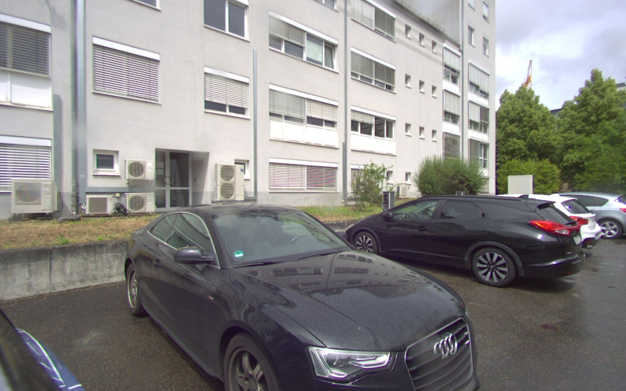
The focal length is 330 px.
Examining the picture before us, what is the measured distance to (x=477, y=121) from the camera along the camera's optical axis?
28407 mm

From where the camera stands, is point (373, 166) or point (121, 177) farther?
point (373, 166)

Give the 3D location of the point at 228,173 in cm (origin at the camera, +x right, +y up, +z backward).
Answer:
(-308, 78, -1196)

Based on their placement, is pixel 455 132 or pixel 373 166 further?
pixel 455 132

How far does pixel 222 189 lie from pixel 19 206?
5486 mm

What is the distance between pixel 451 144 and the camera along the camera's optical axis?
25.2 m

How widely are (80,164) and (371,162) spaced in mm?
13616

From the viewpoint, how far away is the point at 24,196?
27.2 ft

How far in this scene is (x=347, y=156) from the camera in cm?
1725

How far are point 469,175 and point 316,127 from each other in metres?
7.62

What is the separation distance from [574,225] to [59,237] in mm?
7872

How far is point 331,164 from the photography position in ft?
54.0

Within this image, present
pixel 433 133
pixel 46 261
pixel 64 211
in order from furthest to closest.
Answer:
pixel 433 133 → pixel 64 211 → pixel 46 261

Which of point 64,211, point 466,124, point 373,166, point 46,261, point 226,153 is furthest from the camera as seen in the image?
point 466,124

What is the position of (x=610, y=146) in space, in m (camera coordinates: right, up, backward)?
(19.71, 3.14, -22.07)

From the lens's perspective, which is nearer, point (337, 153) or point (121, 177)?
point (121, 177)

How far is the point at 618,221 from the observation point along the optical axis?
34.7ft

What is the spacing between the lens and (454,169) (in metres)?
15.7

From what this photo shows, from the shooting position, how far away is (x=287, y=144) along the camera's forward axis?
47.8 ft

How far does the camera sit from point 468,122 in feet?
89.1

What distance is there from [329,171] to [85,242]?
15.7 m

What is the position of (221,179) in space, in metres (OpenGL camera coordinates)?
(-3.28, 0.56, -11.81)

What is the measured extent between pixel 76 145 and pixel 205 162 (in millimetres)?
4074
